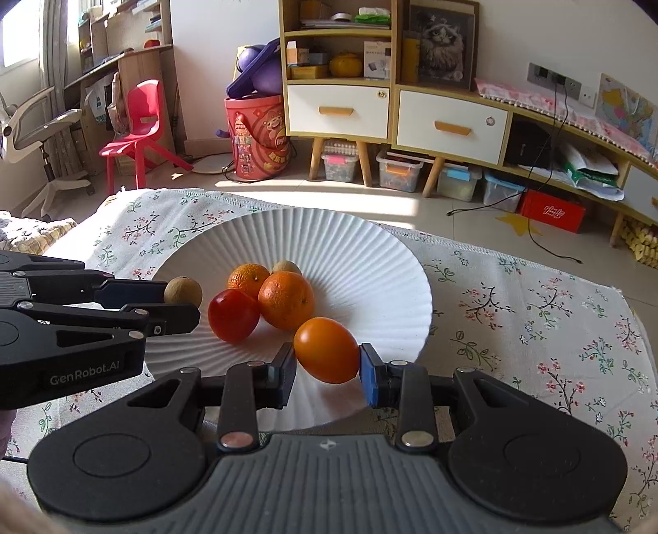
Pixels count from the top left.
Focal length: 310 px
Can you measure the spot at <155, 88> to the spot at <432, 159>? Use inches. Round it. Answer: 47 inches
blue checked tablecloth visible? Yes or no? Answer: No
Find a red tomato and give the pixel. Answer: <232, 314>
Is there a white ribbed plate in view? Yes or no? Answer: Yes
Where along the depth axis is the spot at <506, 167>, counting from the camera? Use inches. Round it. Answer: 34 inches
